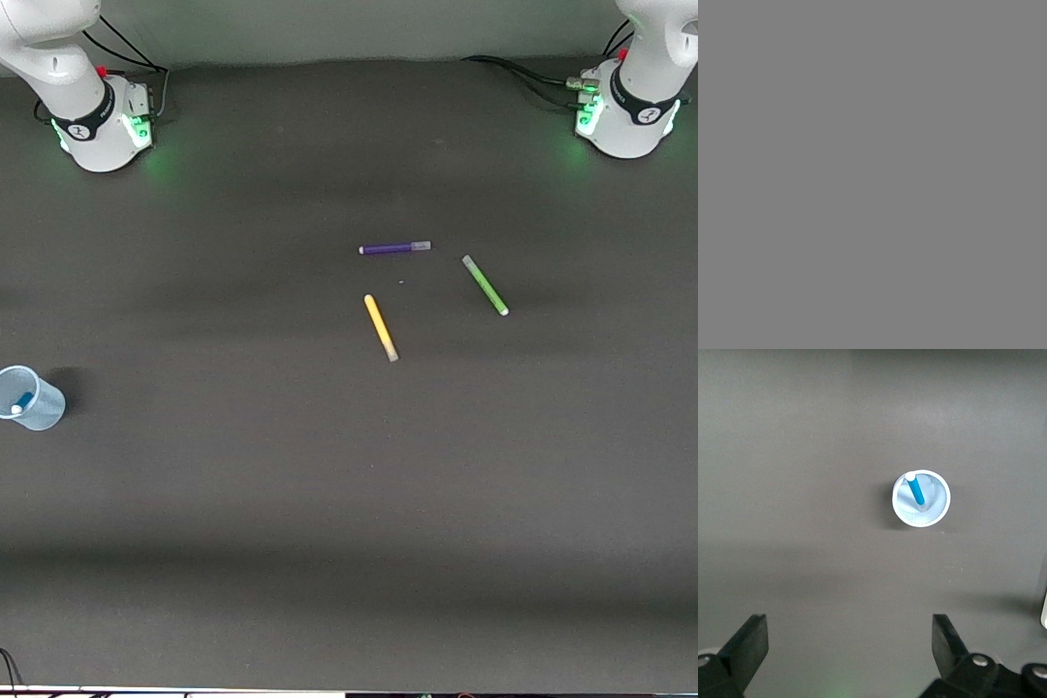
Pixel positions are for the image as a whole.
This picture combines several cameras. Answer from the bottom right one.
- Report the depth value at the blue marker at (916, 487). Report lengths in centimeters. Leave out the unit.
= 44.8
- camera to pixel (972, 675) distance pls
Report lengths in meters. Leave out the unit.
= 0.098
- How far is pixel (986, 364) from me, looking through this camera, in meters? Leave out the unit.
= 0.490
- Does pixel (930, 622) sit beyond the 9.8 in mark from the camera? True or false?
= True
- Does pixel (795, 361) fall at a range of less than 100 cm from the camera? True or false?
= True
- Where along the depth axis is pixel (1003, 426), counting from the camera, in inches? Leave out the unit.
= 20.1
